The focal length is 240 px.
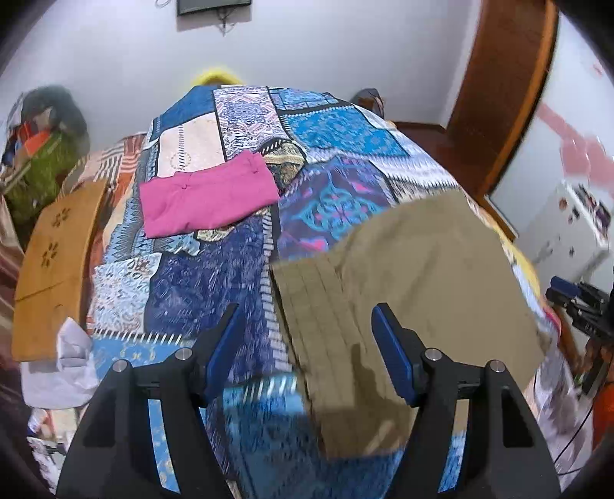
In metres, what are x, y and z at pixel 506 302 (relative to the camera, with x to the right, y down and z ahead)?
(0.276, 0.077, 0.234)

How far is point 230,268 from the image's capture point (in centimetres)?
27.3

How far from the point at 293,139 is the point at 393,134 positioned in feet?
0.853

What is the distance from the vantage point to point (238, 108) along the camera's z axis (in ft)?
1.766

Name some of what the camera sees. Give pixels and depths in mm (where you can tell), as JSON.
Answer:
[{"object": "bed", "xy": [215, 276], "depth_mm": 283}, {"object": "gathered waistband", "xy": [319, 319]}]

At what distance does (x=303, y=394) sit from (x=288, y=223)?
0.641 feet

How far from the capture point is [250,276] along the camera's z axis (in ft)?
0.860

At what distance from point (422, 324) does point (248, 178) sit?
1.248ft

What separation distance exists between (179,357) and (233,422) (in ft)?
0.487

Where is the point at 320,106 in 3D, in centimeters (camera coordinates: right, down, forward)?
(3.6, -41.0, 60.1)

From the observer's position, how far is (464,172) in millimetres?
1559

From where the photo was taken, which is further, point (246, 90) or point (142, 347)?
point (246, 90)

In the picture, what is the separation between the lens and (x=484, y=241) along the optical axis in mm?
319

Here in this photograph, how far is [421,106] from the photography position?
1725 mm

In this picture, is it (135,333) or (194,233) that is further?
(194,233)

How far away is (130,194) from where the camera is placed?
423 mm

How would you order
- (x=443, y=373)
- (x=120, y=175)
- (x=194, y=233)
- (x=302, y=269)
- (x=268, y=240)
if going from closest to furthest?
1. (x=443, y=373)
2. (x=302, y=269)
3. (x=268, y=240)
4. (x=194, y=233)
5. (x=120, y=175)

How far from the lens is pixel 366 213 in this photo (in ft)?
1.034
